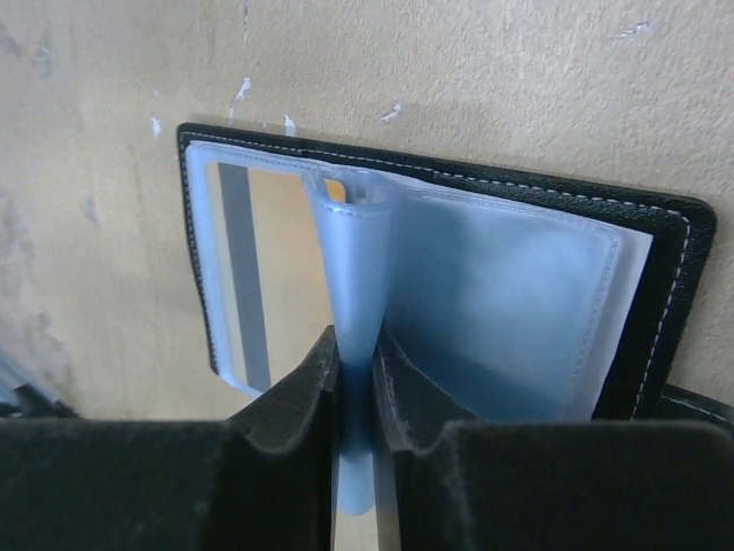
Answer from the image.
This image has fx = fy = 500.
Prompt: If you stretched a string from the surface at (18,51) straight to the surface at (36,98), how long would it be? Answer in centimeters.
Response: approx. 2.2 centimetres

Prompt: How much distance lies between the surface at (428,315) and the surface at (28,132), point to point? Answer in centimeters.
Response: approx. 25.0 centimetres

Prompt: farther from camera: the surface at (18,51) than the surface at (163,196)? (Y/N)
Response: Y

